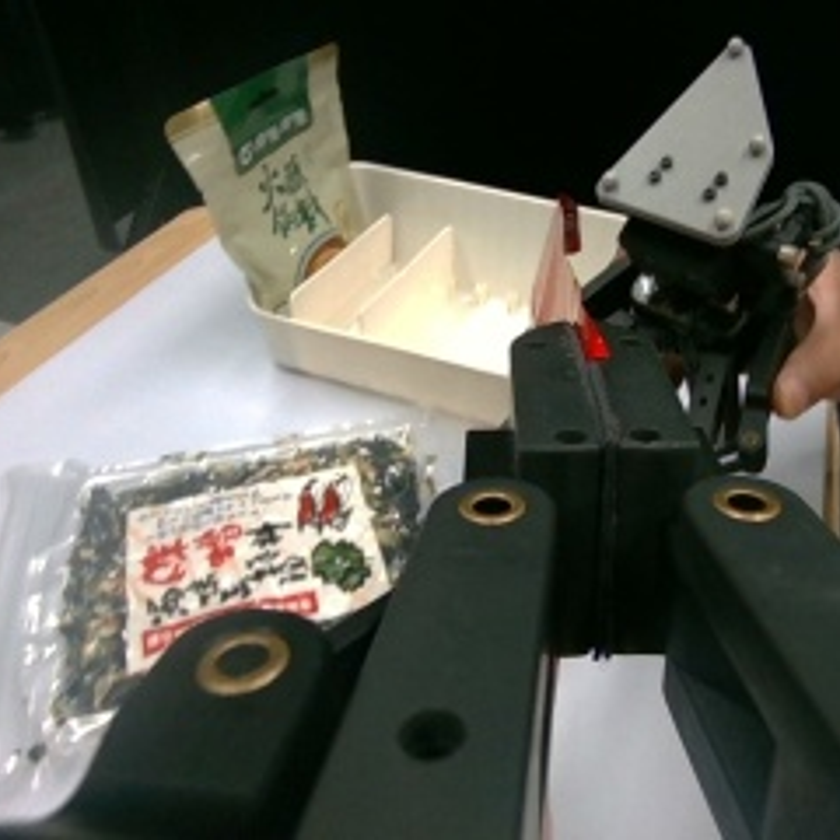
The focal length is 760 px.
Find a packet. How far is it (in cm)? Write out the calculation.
Position in the image: (257, 141)
Endpoints: (246, 82), (333, 254)
Span in pixels = √((333 − 246)² + (254 − 82)²) = 193 px
Real span ≈ 12.2 cm
Distance from the camera = focal length × real span ÷ span in pixels = 760 × 12.2 ÷ 193 = 48.0 cm
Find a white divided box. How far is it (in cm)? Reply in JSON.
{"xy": [411, 309], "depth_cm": 53.3}
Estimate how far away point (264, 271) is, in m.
0.47
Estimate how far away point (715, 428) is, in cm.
27.3
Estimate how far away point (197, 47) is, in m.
1.28
